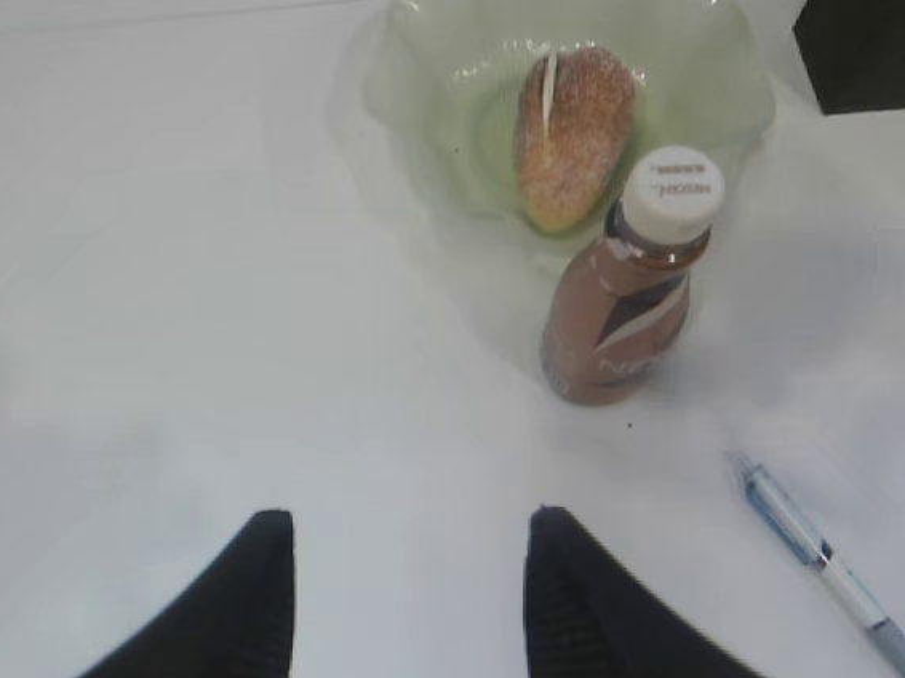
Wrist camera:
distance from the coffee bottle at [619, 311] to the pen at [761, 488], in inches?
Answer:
5.3 in
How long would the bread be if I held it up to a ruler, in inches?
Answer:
3.9 in
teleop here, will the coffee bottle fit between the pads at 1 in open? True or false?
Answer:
false
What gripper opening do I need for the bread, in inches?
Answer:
2.2 in
